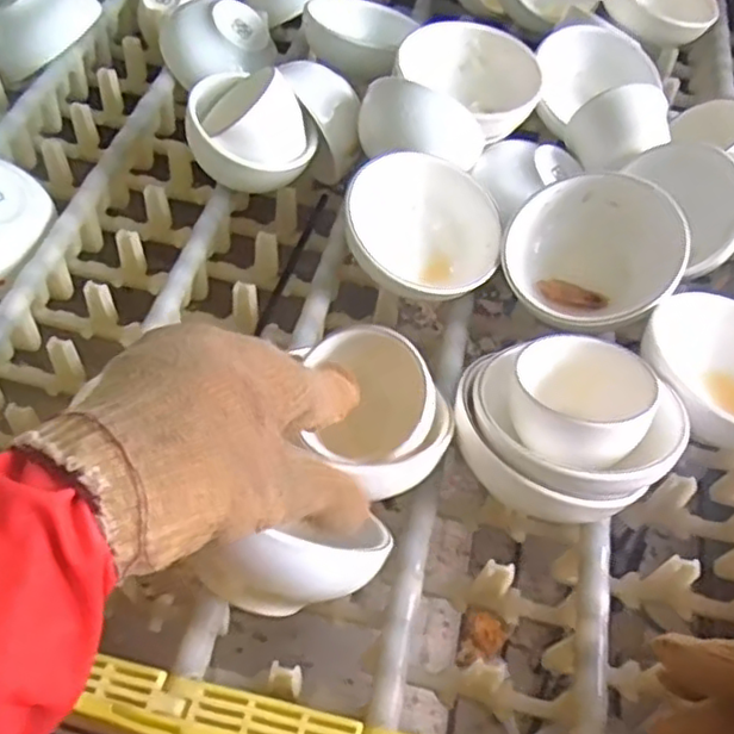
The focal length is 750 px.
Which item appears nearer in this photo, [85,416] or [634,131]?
[85,416]

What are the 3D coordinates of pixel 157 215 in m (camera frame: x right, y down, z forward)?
(-0.170, -0.123, 0.605)

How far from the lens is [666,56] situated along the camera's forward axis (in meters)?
0.75

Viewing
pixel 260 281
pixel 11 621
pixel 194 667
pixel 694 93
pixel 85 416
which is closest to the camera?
pixel 11 621

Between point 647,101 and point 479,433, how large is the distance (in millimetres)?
331

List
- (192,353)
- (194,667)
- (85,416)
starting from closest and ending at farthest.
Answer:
(85,416) < (192,353) < (194,667)

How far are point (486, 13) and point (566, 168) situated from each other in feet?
0.81

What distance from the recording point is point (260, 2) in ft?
2.55

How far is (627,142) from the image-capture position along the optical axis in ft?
1.83

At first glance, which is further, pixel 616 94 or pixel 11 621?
pixel 616 94

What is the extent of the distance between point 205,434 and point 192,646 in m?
0.16

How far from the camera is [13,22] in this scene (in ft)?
2.29

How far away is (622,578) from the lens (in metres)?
0.47

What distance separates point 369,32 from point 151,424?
0.55m

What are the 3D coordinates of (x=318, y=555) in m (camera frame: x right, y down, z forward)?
(-0.022, 0.085, 0.338)

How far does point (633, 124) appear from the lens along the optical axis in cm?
55.8

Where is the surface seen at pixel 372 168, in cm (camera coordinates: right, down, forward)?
(0.4, -14.9, 55.9)

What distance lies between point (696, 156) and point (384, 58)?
10.32 inches

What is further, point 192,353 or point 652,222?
point 652,222

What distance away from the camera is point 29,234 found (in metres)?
0.57

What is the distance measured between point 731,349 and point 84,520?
1.377 feet

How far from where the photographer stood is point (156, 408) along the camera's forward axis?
29.4 cm

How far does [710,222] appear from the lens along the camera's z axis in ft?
1.79
